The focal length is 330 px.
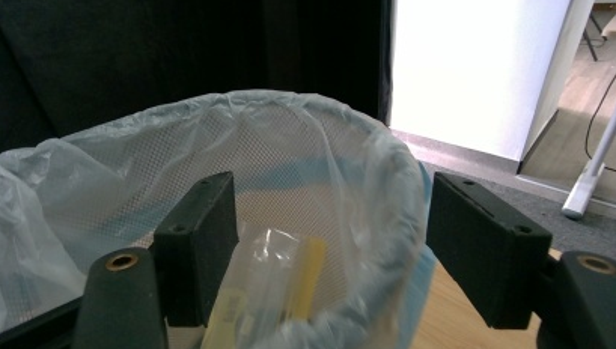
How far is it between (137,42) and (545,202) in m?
1.772

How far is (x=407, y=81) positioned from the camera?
181.1cm

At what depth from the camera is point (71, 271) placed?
0.656ft

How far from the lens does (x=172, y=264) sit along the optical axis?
0.227 feet

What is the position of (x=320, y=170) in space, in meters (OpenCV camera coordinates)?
(0.009, -0.003, 0.241)

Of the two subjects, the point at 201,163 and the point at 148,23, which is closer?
the point at 201,163

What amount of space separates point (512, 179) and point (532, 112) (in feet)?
1.091

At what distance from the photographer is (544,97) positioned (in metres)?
1.527

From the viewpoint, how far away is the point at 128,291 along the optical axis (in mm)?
55

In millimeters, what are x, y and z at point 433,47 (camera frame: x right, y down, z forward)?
(619, -631, 1626)

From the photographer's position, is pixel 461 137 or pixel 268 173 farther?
pixel 461 137

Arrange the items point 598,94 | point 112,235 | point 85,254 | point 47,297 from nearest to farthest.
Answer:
point 47,297 < point 85,254 < point 112,235 < point 598,94

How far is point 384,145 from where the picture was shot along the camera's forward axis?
0.572ft

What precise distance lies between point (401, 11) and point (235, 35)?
0.865 metres

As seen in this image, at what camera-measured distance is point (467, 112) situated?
1674 millimetres

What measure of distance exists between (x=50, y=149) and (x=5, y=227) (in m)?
0.056

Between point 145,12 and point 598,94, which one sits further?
point 598,94

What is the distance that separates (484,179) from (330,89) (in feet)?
2.961

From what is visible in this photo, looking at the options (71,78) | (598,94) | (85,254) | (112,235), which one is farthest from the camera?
(598,94)

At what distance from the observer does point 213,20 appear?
3.990 feet

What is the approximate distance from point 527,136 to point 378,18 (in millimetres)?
903

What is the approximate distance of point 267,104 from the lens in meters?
0.250

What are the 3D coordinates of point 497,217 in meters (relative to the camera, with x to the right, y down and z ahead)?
(0.043, 0.010, 0.074)
